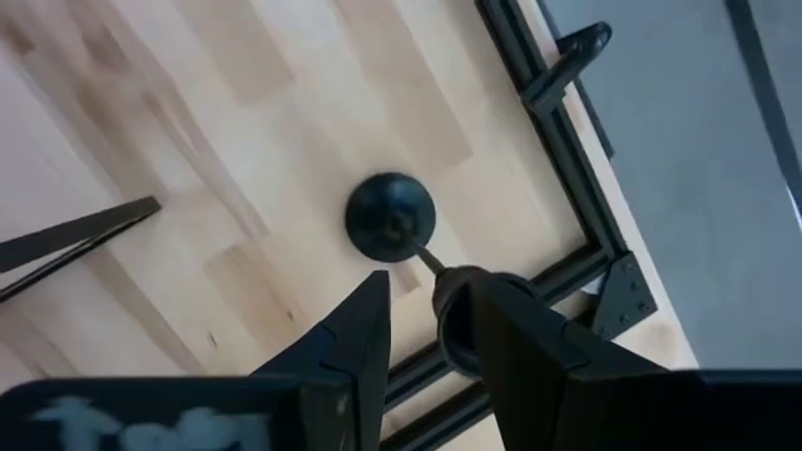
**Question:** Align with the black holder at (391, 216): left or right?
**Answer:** Left, that's it.

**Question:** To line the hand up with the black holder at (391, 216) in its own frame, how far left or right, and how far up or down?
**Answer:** Shift 1.3 cm to the left and 4.5 cm down.

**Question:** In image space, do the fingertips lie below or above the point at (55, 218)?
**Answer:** In the picture, the fingertips are below the point at (55, 218).

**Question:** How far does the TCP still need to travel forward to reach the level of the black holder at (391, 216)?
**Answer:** That'd be 19.3 cm.

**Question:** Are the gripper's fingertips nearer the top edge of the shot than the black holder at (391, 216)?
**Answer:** No.

